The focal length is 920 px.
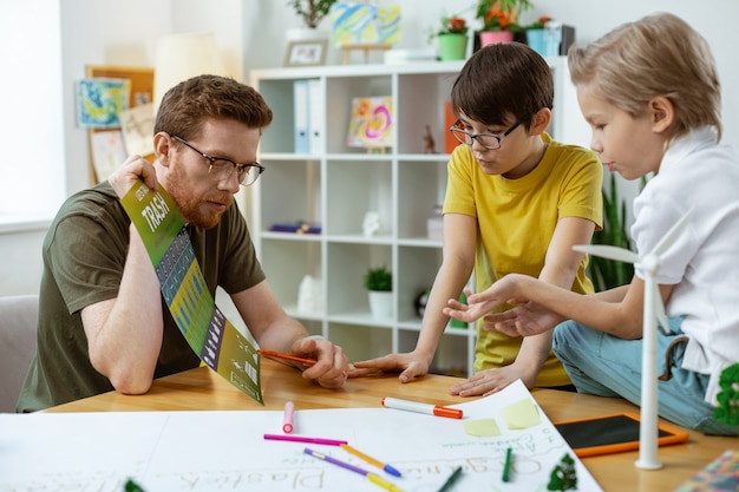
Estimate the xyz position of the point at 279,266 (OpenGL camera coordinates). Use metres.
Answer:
(-0.43, -0.09, -4.34)

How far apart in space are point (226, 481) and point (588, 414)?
587 mm

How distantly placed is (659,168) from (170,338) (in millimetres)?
1034

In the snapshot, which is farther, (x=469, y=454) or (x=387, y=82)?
(x=387, y=82)

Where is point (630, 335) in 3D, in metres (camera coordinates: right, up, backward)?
(0.40, -0.14, -1.41)

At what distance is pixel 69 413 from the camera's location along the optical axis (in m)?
1.44

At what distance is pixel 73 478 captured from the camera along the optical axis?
3.84 feet

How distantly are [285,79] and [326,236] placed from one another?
2.55ft

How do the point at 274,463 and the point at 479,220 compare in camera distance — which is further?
the point at 479,220

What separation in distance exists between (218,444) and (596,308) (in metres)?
0.60

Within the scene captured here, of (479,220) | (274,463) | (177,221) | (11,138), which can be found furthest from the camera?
(11,138)

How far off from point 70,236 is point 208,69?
2282 mm

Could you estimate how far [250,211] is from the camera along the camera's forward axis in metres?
4.32

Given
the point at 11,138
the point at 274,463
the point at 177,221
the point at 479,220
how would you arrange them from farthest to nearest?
1. the point at 11,138
2. the point at 479,220
3. the point at 177,221
4. the point at 274,463

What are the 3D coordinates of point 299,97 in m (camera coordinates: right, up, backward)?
(-0.31, 0.66, -4.09)

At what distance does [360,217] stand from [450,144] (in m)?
0.66

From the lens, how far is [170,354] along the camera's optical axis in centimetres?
188

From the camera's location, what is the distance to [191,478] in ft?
3.83

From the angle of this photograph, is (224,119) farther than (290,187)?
No

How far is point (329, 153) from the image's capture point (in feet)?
13.3

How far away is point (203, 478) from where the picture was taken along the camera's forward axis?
1.17 meters

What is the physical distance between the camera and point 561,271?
173 cm

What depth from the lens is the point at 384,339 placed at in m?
4.41
